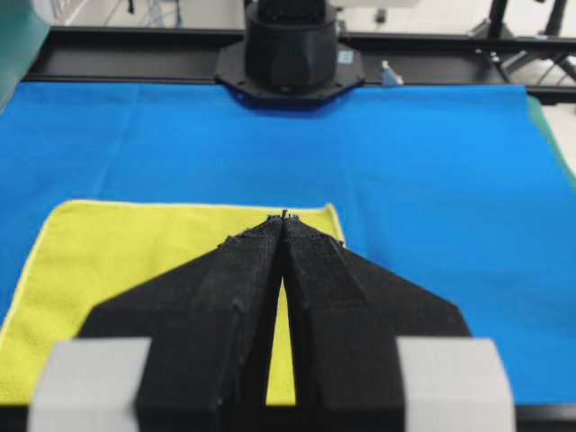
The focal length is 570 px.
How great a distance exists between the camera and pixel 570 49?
74.5 centimetres

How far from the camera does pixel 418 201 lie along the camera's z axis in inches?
20.40

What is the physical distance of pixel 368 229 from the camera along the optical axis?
0.490m

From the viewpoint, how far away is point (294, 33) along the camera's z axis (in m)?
0.605

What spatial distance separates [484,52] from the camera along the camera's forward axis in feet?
2.471

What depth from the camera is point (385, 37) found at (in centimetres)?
75.5

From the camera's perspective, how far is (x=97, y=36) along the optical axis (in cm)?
75.1

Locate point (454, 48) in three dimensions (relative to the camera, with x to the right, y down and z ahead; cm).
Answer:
(23.4, -21.8, 75.8)

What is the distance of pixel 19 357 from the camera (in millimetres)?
89

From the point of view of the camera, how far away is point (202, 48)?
2.451 feet

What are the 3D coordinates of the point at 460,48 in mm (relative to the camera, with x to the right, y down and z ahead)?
(242, -218, 757)
